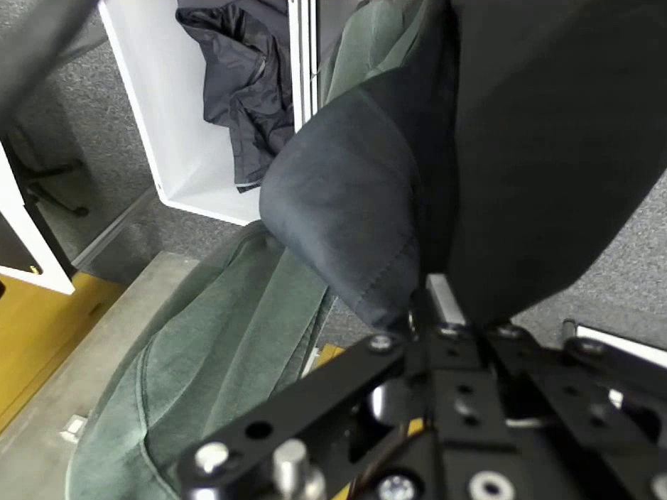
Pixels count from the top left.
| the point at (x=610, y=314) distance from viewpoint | 6 ft. |
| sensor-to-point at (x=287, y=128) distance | 4 ft. |
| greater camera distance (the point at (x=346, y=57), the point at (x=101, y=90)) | The point at (x=101, y=90). |
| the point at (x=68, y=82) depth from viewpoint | 7 ft. |
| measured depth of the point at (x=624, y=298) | 6 ft. |
